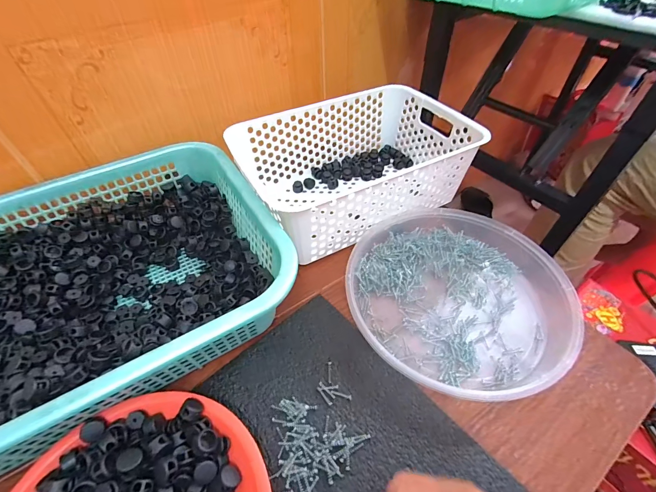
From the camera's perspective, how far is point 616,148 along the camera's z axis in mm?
434

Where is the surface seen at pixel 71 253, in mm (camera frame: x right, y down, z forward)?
(-311, 9, 380)

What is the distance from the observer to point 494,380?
30.6 cm

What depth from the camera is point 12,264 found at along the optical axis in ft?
1.169

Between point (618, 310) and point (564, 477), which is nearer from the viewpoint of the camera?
point (564, 477)

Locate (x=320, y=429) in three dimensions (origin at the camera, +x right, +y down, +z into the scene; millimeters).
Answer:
(-6, 161, 276)

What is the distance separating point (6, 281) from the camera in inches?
14.00

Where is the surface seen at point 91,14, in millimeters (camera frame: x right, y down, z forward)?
(-258, -253, 343)

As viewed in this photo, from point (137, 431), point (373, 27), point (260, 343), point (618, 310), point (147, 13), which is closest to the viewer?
point (137, 431)

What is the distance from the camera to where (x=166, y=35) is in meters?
0.393

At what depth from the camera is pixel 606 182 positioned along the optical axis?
0.465 meters

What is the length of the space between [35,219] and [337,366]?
39.9 cm

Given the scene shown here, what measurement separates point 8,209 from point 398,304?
0.466 metres

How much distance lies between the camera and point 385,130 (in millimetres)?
559

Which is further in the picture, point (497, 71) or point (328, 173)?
point (497, 71)

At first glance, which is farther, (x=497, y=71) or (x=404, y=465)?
(x=497, y=71)

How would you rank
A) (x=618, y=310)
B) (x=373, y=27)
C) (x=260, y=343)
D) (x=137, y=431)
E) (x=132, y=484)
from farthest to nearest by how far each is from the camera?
(x=373, y=27)
(x=618, y=310)
(x=260, y=343)
(x=137, y=431)
(x=132, y=484)

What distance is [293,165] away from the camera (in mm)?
517

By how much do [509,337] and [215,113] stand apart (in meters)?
0.500

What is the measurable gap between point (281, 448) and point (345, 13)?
61.2cm

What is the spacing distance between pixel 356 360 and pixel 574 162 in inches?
26.34

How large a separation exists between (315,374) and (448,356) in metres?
0.135

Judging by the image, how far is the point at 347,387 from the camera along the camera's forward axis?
0.301 metres
